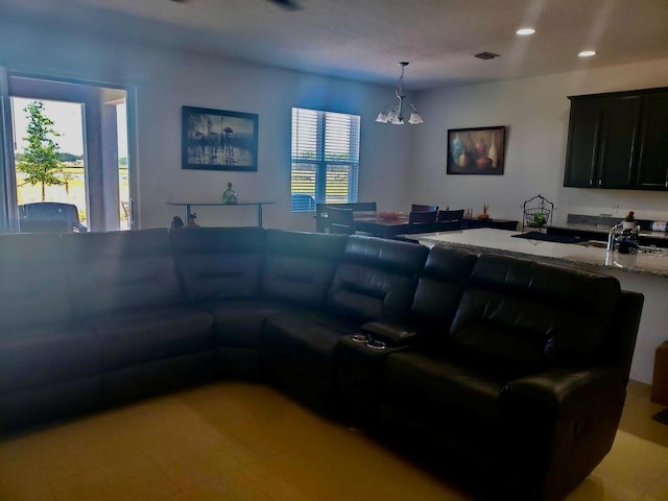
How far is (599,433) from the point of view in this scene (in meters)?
2.08

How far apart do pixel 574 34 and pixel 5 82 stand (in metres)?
5.15

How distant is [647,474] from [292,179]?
17.2ft

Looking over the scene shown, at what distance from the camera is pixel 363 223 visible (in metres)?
5.15

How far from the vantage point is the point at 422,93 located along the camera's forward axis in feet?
25.0

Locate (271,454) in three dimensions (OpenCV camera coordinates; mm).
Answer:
(-306, 1006, 2389)

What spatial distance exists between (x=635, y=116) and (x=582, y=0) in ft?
7.49

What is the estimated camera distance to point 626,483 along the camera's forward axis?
222cm

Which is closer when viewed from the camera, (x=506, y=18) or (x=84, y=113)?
(x=506, y=18)

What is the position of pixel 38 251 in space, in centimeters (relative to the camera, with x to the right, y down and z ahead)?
(-179, 0, 293)

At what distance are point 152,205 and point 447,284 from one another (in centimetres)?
381

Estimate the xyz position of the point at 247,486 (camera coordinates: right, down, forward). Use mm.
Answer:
(-379, 1040, 2133)

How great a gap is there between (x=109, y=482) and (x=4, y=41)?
4.21m

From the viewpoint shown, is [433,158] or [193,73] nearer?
[193,73]

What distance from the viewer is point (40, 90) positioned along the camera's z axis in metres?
5.89

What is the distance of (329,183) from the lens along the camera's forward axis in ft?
23.2

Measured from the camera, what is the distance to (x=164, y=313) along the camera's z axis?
3131 millimetres

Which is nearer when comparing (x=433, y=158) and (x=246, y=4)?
(x=246, y=4)

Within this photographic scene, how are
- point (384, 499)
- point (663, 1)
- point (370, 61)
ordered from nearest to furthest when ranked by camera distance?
point (384, 499), point (663, 1), point (370, 61)

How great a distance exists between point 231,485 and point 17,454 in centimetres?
108

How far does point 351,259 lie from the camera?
337 centimetres

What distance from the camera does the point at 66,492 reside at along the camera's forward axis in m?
2.05

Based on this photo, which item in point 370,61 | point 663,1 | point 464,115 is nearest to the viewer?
point 663,1
